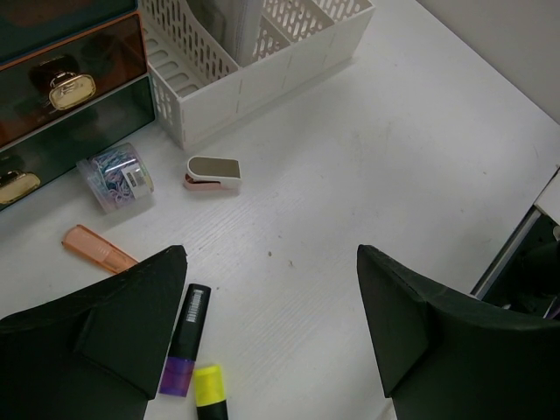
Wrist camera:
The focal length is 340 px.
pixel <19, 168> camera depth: 31.9 centimeters.
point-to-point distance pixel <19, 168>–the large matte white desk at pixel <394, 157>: 44.4 centimeters.
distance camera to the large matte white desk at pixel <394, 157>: 49.0 centimeters.
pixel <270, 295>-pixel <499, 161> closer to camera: Pixel <270, 295>.
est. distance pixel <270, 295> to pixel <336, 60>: 36.7 centimeters.
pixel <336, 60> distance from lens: 52.1 centimeters.
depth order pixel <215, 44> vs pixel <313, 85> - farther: Pixel <313, 85>.
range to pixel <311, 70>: 48.9 centimeters.
